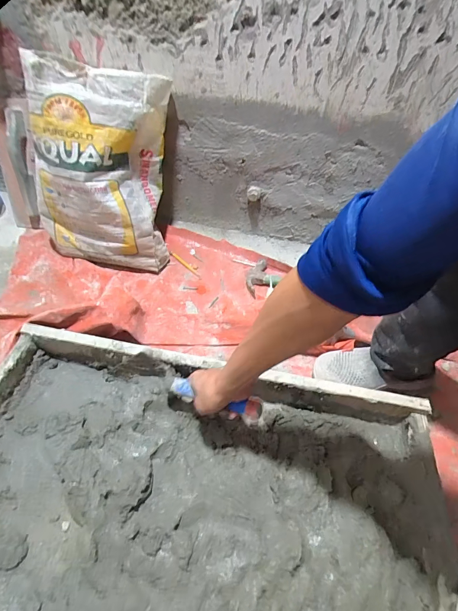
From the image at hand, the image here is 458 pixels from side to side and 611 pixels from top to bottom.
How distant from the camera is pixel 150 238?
0.814m

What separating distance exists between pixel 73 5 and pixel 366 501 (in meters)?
1.094

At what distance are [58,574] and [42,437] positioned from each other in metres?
0.204

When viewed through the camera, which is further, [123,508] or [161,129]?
[161,129]

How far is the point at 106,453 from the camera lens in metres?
0.551

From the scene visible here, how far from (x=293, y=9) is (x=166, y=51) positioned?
0.898 feet

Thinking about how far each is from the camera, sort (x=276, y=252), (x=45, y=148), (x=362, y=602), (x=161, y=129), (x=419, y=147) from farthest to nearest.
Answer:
1. (x=276, y=252)
2. (x=161, y=129)
3. (x=45, y=148)
4. (x=362, y=602)
5. (x=419, y=147)

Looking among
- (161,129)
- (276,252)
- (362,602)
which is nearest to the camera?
(362,602)

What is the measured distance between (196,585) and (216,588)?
0.026 meters

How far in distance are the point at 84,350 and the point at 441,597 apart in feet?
2.164

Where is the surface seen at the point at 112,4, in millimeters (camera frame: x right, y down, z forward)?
(-238, -614, 672)

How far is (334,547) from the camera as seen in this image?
0.473m

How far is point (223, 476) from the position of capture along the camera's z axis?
1.807 ft

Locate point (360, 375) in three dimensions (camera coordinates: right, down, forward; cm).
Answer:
(26.6, 14.2, 66.6)

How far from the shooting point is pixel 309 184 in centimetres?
88.0

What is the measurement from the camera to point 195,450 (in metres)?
0.573

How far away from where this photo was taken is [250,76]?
2.383ft

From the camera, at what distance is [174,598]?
1.396ft

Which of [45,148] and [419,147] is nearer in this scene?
[419,147]

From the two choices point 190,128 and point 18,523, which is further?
point 190,128

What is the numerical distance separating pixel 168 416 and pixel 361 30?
0.826m

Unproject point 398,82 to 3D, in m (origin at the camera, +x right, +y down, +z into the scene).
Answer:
(0.353, -0.464, 0.687)

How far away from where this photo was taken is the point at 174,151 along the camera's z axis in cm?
86.8
